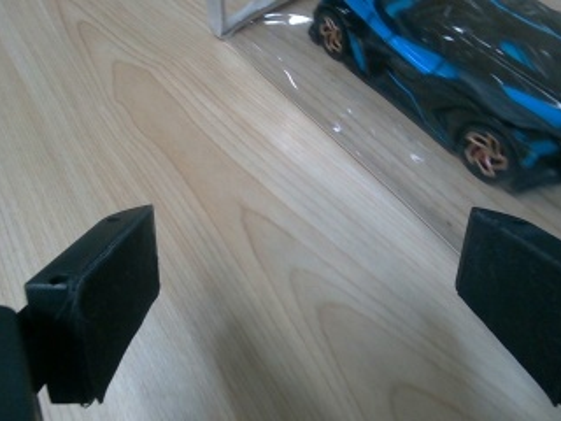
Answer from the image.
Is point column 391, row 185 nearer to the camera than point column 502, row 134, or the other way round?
Point column 502, row 134

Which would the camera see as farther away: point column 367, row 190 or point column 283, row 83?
Point column 283, row 83

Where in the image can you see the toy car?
column 479, row 79

